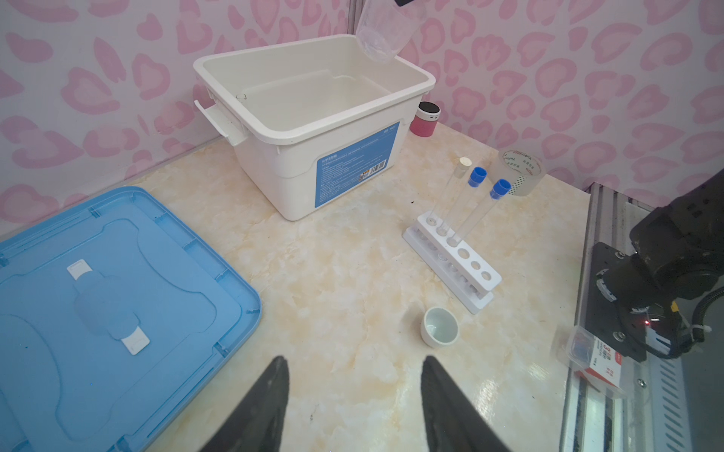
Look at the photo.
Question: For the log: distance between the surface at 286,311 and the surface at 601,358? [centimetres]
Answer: Roughly 40.9 centimeters in a straight line.

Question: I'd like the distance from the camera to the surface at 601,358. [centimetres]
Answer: 32.1 centimeters, roughly.

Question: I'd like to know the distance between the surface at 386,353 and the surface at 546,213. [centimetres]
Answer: About 44.2 centimeters.

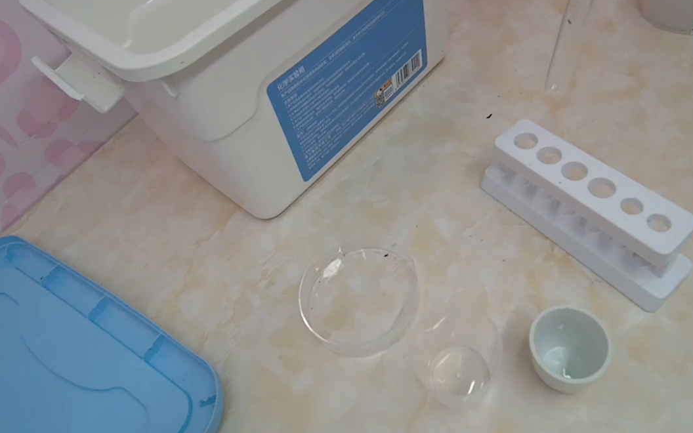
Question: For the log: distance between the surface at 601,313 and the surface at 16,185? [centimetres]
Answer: Roughly 60.0 centimeters in a straight line.

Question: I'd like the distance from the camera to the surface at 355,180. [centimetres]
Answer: 41.3 centimeters, roughly.

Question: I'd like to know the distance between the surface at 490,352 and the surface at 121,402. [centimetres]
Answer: About 26.4 centimeters.

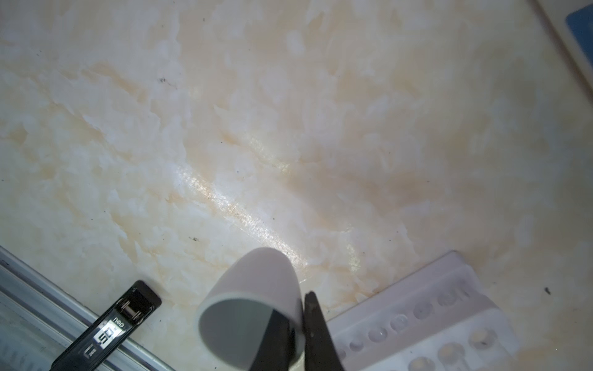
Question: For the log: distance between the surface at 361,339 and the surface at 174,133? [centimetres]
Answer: Roughly 22.8 centimeters in a straight line.

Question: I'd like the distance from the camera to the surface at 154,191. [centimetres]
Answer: 18.9 centimeters, roughly.

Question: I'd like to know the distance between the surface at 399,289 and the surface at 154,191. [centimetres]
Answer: About 23.3 centimeters.

